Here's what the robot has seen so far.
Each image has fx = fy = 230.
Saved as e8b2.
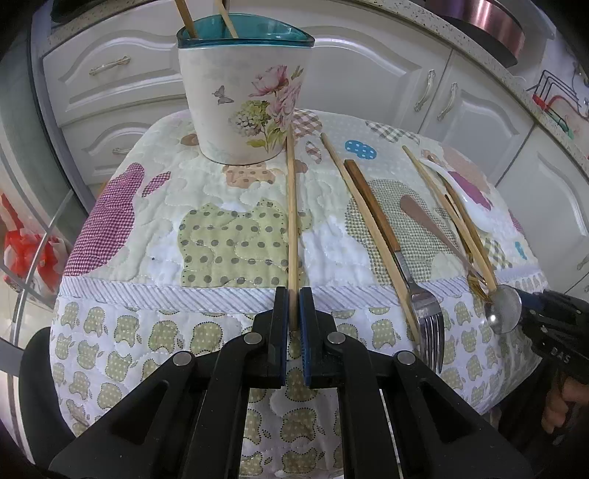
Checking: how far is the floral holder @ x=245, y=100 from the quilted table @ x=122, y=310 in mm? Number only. 166
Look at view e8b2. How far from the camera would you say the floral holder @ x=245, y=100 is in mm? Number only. 143
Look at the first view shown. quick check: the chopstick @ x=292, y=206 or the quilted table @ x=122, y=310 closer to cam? quilted table
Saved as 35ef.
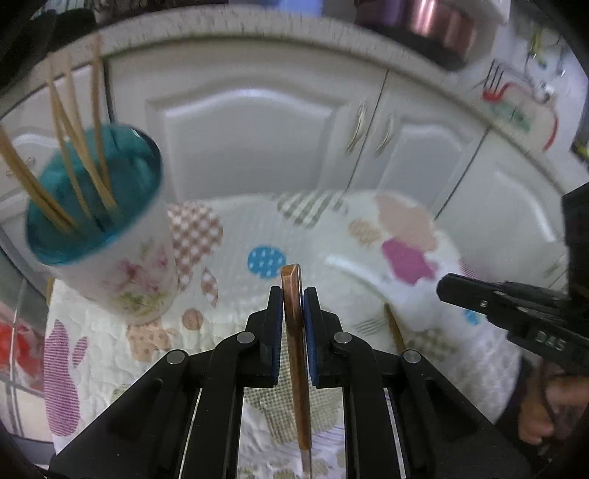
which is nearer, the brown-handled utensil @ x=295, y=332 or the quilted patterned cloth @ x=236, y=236 brown-handled utensil
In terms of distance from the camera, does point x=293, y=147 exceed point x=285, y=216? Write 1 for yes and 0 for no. 1
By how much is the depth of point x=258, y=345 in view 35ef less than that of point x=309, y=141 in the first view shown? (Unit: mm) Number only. 162
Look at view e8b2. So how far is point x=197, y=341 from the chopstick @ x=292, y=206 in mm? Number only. 114
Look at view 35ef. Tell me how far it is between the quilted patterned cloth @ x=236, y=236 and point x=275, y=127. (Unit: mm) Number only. 195
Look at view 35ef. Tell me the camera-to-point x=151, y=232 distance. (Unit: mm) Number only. 121
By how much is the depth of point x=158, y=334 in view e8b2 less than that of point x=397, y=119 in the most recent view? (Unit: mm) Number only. 259
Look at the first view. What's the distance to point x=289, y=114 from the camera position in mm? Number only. 181
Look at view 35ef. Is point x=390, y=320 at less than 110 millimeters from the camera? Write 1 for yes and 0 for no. 0
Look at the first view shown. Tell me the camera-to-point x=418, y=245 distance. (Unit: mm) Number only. 168
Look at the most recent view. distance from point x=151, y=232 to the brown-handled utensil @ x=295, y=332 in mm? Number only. 103
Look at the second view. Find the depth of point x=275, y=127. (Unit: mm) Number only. 329
